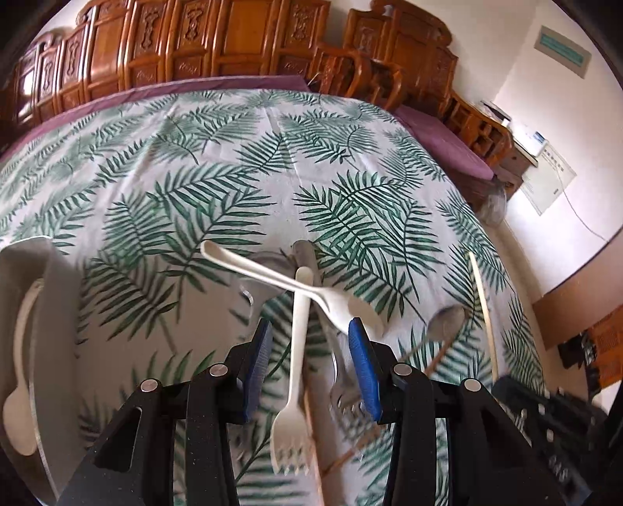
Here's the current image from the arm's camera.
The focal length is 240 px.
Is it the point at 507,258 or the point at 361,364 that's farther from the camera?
The point at 507,258.
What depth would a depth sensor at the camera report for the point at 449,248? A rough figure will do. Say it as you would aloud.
Twenty-six centimetres.
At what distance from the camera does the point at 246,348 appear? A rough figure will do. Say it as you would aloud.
Ten centimetres.
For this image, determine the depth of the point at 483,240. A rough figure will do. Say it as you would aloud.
Thirty centimetres.
